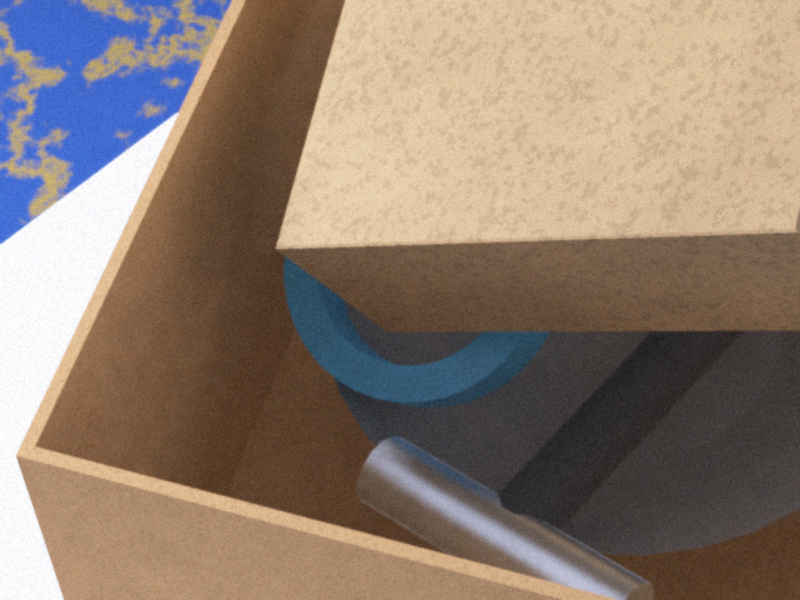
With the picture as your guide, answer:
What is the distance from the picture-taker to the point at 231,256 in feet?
2.816

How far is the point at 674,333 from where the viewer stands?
817 mm

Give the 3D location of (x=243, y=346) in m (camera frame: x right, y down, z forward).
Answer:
(-0.063, 0.019, 0.906)

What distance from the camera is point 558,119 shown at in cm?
70.2

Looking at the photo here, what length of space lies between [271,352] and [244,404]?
0.033m

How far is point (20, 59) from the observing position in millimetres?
2243

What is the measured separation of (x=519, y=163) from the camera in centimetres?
70.3

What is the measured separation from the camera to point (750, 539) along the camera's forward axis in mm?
914

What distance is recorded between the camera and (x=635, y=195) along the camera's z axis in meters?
0.673

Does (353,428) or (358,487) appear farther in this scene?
(353,428)

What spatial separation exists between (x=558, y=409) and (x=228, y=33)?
0.640 feet

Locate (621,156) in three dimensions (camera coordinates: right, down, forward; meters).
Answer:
(0.067, -0.044, 0.682)

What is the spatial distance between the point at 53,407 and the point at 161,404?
113 mm

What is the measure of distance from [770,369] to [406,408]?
143 mm

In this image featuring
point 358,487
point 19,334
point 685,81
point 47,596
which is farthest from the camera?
point 19,334

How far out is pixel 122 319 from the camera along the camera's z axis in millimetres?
749

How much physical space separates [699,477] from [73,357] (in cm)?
25.2

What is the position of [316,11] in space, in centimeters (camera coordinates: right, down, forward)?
(-3.3, -11.5, 89.5)

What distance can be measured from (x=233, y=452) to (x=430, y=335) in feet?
0.350

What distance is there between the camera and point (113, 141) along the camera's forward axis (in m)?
2.178

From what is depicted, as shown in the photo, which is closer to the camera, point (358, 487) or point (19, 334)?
point (358, 487)

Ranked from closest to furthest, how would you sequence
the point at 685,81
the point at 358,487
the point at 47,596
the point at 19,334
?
1. the point at 685,81
2. the point at 358,487
3. the point at 47,596
4. the point at 19,334

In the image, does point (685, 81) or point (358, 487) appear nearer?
point (685, 81)
